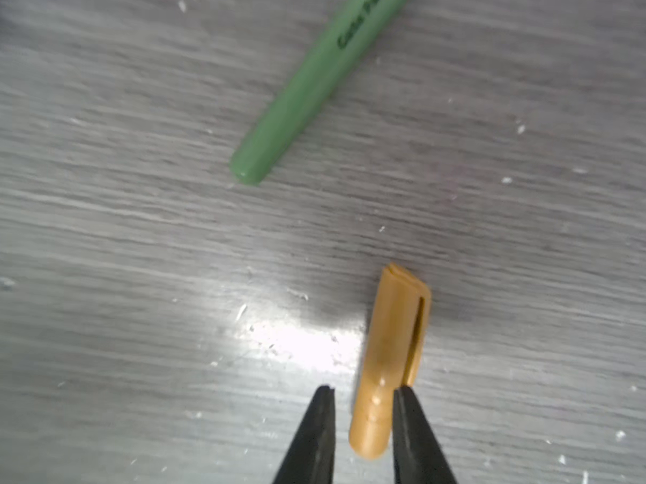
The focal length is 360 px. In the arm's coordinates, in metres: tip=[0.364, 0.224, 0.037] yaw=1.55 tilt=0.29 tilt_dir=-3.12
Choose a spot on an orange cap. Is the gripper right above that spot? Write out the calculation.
Orange cap: pixel (395, 331)
Spot straight below the gripper: (374, 373)
Gap right in the picture ≈ 0.006 m
Gap up in the picture ≈ 0.012 m
Picture right, in the arm's axes = (cos(yaw), sin(yaw)) = (cos(1.55), sin(1.55)) = (0.021, 1.000)
Picture up, in the arm's axes = (-sin(yaw), cos(yaw)) = (-1.000, 0.021)
Move = gap right × picture right + gap up × picture up = 0.006 × (0.021, 1.000) + 0.012 × (-1.000, 0.021) = (-0.012, 0.006) m
Goal = tip + move = (0.364, 0.224) + (-0.012, 0.006) = (0.352, 0.230) m
Length of the move = √((-0.012)² + 0.006²) = 0.013 m
Lined up (within 0.02 m)? 0.013 < 0.02, so yes
